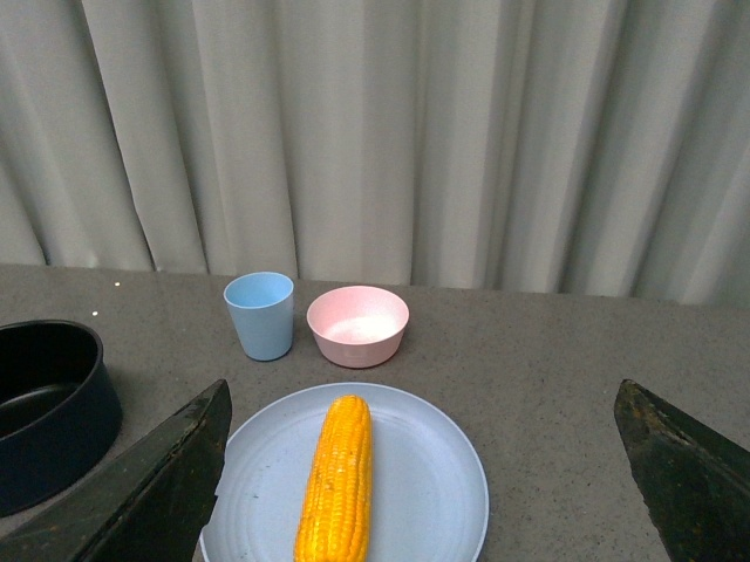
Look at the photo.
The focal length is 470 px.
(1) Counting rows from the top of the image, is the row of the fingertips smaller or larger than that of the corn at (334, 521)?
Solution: smaller
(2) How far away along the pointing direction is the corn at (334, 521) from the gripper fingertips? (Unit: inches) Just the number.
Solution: 4.7
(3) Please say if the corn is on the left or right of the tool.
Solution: left
